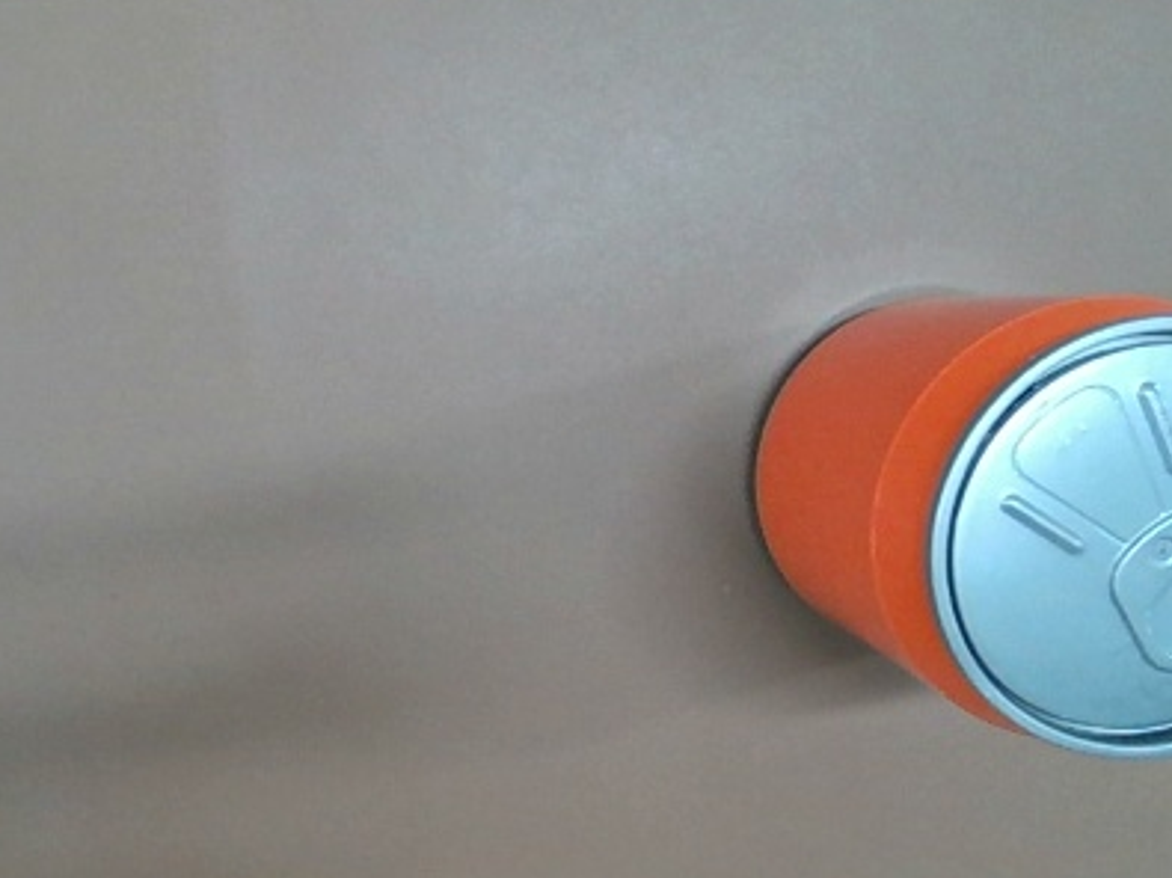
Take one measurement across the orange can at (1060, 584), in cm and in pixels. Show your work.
Real span ~ 16.9 cm
Edges: (1060, 301), (1060, 743)
Span in the image = 743 - 301 = 442 px
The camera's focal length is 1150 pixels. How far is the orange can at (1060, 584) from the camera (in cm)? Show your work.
Distance = focal length * real span / span in the image = 1150 * 16.9 / 442 = 44.0 cm
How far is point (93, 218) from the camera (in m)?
0.598
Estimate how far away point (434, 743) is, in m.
0.653
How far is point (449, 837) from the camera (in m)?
0.664
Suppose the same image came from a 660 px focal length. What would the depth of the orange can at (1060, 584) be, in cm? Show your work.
Distance = focal length * real span / span in the image = 660 * 16.9 / 442 = 25.2 cm
